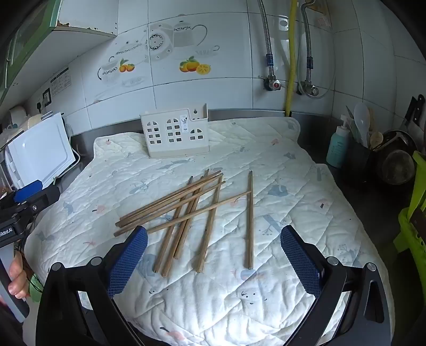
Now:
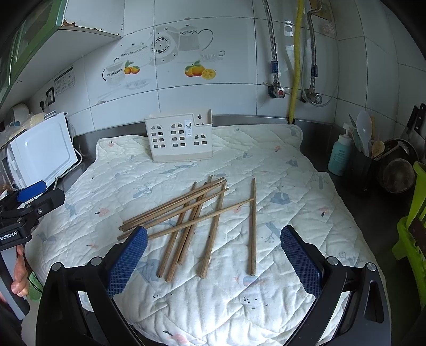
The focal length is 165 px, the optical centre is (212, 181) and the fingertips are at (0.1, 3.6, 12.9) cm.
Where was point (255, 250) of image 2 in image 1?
[253, 244]
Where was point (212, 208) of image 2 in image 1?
[209, 202]
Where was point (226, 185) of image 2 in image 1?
[223, 178]
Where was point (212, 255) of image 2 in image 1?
[208, 248]
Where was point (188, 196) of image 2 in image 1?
[184, 190]
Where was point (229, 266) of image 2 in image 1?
[226, 260]
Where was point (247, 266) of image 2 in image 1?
[245, 259]
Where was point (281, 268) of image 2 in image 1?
[280, 261]
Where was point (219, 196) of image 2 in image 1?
[216, 189]
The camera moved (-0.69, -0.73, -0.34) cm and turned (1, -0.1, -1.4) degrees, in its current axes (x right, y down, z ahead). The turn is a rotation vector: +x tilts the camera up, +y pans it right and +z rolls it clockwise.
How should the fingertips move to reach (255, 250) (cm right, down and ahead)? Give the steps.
In image 1: (253, 244)
Lens distortion: small
Corrected for the turn = (253, 244) rotated by (-1, 0.1, 1.4) degrees = (252, 248)
Shift in x = 252 − 255 = -3 px, too small to triangulate
Depth ≈ 21.8 cm
Right of the camera ≈ 6.3 cm
Down from the camera ≈ 10.2 cm
Offset = (right, down, depth) − fingertips = (6.3, 10.2, 21.8) − (0.1, 3.6, 12.9) = (6.2, 6.6, 8.9) cm
Between the fingers? no
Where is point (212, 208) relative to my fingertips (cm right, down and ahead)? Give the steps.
In image 1: (209, 202)
Lens distortion: small
Corrected for the turn = (209, 202) rotated by (-1, 0.1, 1.4) degrees = (209, 205)
Shift in x = 209 − 212 = -3 px, too small to triangulate
Depth ≈ 31.0 cm
Right of the camera = (x − centre x) × depth ÷ focal length = (212 − 212) × 31.0 ÷ 165 = 0.0 cm
Down from the camera = (y − centre y) × depth ÷ focal length = (208 − 181) × 31.0 ÷ 165 = 5.1 cm
Offset = (right, down, depth) − fingertips = (0.0, 5.1, 31.0) − (0.1, 3.6, 12.9) = (-0.1, 1.5, 18.1) cm
Between the fingers? no
